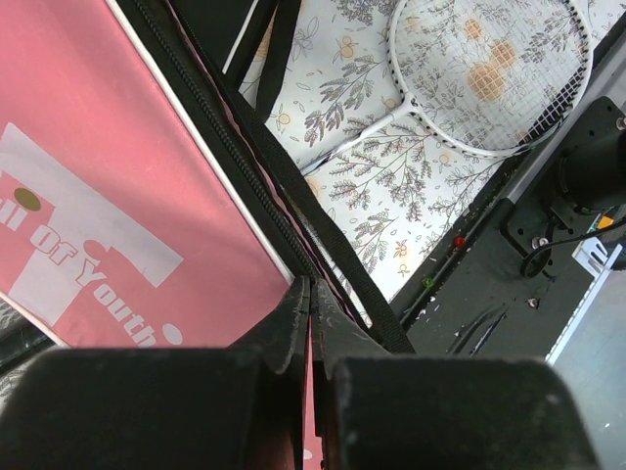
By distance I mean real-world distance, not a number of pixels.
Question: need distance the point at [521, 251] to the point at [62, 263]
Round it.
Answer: It comes to 0.35 metres.

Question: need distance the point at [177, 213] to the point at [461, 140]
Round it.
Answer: It comes to 0.29 metres.

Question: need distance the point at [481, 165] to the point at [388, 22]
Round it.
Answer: It comes to 0.16 metres.

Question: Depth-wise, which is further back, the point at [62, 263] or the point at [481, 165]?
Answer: The point at [481, 165] is further away.

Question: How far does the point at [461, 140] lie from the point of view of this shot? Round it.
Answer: It's 0.35 metres away.

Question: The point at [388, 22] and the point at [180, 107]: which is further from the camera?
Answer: That's the point at [388, 22].

